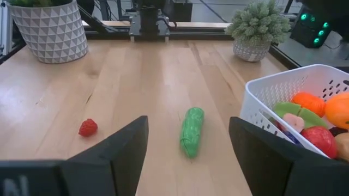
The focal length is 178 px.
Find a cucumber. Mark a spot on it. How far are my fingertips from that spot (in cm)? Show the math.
Where the fingertips would meet: pixel (190, 126), depth ≈ 10.9 cm
Cucumber: pixel (191, 130), depth ≈ 25.8 cm
Forward = object depth - fingertip depth = 25.8 - 10.9 = 14.9 cm
Right of the fingertips ≈ 1.5 cm
Down from the fingertips ≈ 3.2 cm
Straight-line distance = sqrt(forward^2 + right^2 + down^2) = sqrt(14.9^2 + 1.5^2 + 3.2^2) = 15.3 cm
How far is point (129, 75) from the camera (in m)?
0.406
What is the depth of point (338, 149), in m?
0.246
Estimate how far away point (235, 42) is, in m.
0.484
